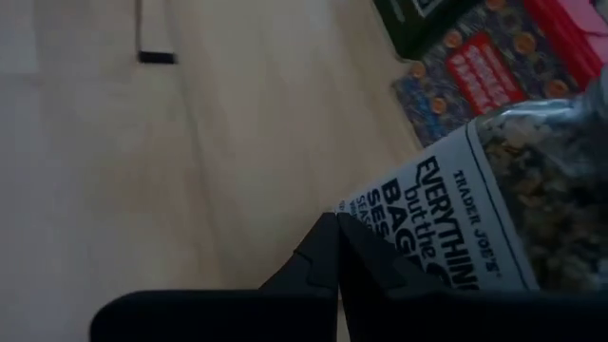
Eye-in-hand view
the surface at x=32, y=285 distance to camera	191 mm
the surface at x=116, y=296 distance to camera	207 mm
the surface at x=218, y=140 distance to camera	129 mm
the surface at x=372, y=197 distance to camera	100 mm
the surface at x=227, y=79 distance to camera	141 mm
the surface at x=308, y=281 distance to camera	60 mm
